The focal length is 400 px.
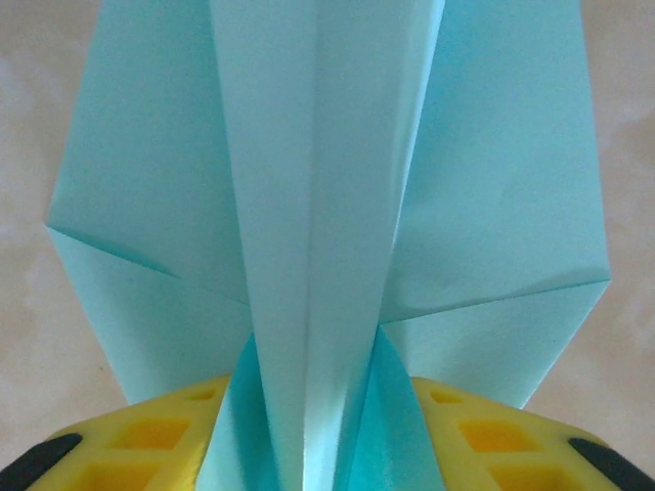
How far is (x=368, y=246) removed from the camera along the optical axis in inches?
3.34

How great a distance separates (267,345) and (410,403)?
0.031 m

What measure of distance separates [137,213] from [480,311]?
7.9 centimetres

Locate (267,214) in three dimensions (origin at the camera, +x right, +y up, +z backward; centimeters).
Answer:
(-1.1, 0.7, -8.3)

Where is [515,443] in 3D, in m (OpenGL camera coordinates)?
(0.033, -0.033, -0.068)

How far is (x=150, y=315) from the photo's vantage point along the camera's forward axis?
9.0 cm

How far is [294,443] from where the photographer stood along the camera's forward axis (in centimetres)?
8.4

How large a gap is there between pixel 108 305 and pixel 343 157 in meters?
0.061

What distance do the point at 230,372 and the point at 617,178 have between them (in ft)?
0.320

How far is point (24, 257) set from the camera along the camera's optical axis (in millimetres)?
91

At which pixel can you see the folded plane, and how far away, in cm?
(328, 205), 8.0 cm

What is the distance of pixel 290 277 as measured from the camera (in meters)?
0.082

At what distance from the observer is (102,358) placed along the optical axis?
0.092 metres

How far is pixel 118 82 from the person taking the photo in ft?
0.283

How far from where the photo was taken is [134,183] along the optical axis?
88mm
